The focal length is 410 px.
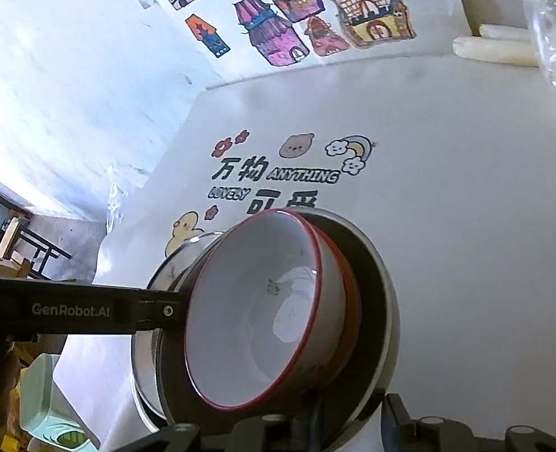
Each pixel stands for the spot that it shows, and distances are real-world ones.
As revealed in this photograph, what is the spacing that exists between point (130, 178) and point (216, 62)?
799 mm

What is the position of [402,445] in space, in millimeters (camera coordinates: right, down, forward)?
(28, 50, 84)

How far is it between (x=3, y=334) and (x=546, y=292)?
26.9cm

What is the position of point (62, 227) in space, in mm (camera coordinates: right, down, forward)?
(-1683, -57, 2961)

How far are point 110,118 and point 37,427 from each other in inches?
37.38

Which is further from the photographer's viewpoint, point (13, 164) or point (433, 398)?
point (13, 164)

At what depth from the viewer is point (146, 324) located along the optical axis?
0.566ft

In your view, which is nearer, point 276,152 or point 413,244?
point 413,244

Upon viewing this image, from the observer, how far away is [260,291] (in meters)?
0.180

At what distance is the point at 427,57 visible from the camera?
388mm

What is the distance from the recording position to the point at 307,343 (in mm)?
127

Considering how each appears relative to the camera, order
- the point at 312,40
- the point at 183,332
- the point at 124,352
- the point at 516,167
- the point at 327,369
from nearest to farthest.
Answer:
the point at 327,369
the point at 183,332
the point at 516,167
the point at 124,352
the point at 312,40

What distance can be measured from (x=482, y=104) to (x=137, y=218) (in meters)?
0.441

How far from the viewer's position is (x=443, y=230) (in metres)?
0.269

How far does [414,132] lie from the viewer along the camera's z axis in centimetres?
33.7

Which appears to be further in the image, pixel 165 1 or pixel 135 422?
pixel 165 1

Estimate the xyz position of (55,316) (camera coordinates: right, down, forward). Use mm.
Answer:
(-85, 30, 139)

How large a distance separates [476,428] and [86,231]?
2.751 meters

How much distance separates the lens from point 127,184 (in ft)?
4.408

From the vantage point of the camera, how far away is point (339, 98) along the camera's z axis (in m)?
0.427

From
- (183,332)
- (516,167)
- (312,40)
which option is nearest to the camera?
(183,332)

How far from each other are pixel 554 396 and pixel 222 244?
18.5 cm

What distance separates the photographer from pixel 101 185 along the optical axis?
153.6cm
